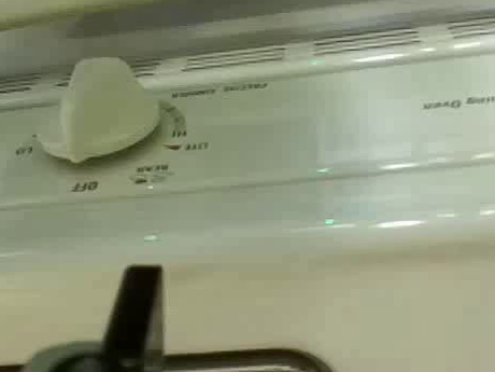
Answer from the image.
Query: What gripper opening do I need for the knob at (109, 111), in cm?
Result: 3.7 cm
